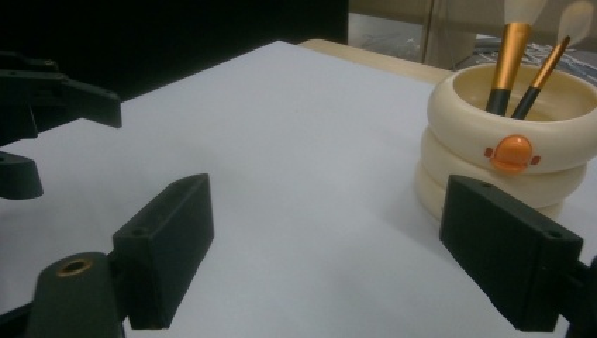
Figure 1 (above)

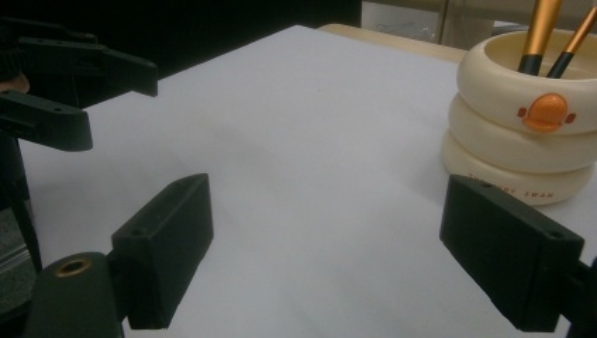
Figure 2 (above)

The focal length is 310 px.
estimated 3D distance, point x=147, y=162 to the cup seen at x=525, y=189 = 0.34 metres
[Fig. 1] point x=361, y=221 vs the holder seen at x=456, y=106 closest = the holder seen at x=456, y=106
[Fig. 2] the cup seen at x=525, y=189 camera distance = 0.21 metres
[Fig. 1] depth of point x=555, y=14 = 1.18 metres
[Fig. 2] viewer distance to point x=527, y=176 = 0.21 metres
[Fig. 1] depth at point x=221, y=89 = 0.47 metres
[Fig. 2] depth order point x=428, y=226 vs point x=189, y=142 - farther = point x=189, y=142
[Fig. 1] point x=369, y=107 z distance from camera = 0.39 metres
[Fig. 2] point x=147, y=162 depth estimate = 0.33 metres
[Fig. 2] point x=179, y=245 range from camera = 0.07 metres
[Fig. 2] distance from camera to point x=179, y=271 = 0.07 metres
